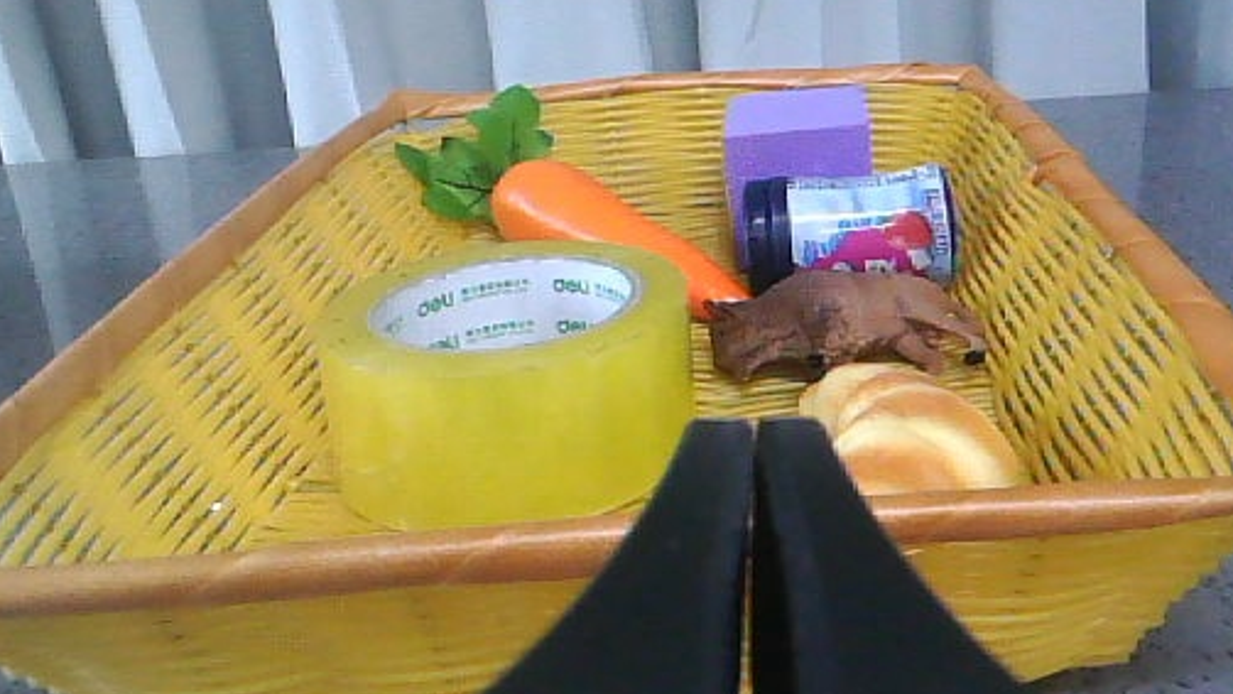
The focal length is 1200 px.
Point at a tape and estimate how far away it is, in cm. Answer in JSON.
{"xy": [506, 381], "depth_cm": 31.3}
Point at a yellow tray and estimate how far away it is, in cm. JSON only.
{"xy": [180, 572], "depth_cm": 20.6}
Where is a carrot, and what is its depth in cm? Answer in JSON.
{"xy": [496, 177], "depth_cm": 53.1}
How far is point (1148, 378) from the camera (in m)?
0.298
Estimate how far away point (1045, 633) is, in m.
0.249
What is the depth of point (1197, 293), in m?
0.300
